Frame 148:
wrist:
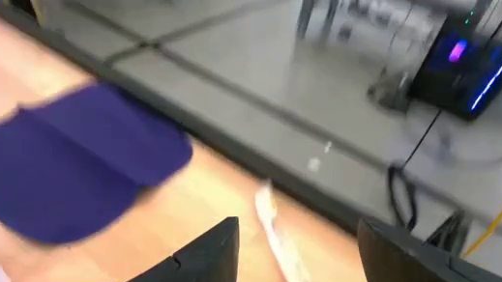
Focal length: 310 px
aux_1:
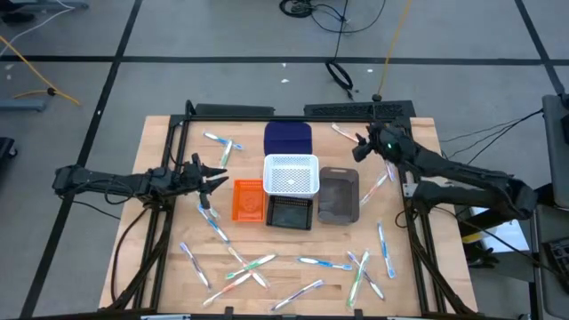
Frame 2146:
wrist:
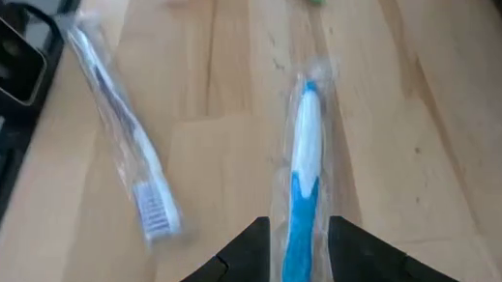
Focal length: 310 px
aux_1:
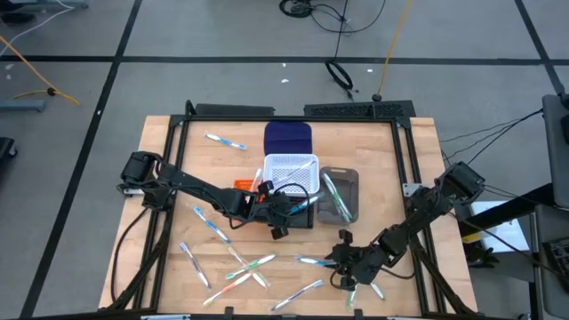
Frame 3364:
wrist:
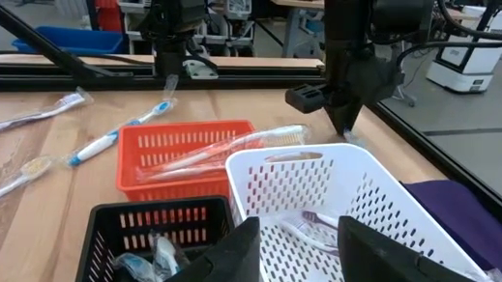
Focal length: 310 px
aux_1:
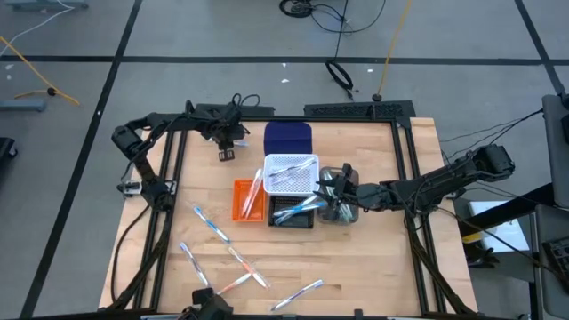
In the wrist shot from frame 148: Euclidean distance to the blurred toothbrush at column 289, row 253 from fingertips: 17 cm.
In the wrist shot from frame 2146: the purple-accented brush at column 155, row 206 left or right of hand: Left.
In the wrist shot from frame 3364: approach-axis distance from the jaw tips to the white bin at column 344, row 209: 22 cm.
